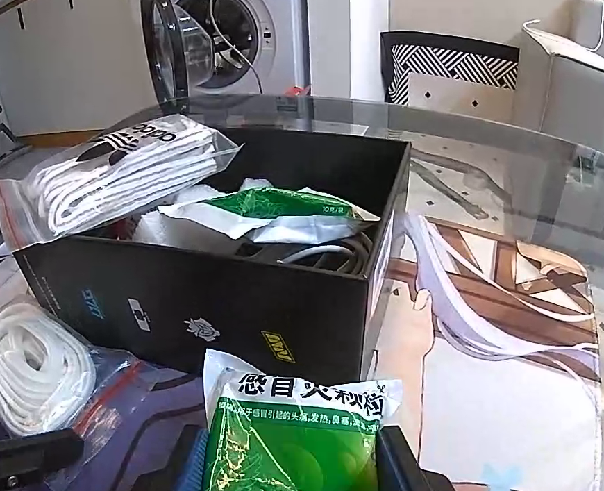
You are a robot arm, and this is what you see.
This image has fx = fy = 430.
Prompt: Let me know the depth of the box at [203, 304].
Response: Around 6.1 inches.

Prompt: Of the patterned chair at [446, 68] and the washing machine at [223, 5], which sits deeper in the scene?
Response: The patterned chair.

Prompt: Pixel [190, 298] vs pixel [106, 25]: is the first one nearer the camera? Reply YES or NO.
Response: YES.

